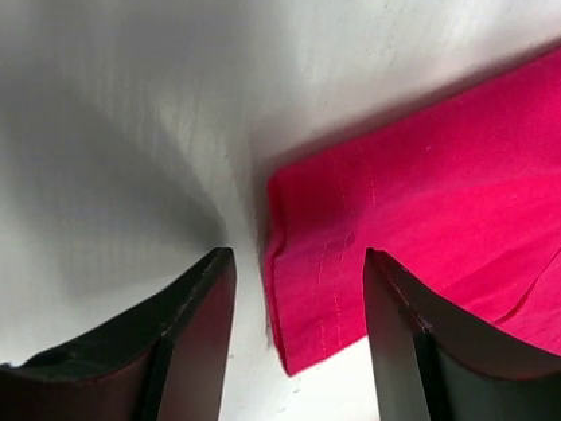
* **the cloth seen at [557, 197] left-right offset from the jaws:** Right 9.5 centimetres
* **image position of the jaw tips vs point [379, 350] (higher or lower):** Higher
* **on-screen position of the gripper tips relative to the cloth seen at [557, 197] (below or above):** Below
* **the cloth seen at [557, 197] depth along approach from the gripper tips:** 4.1 centimetres
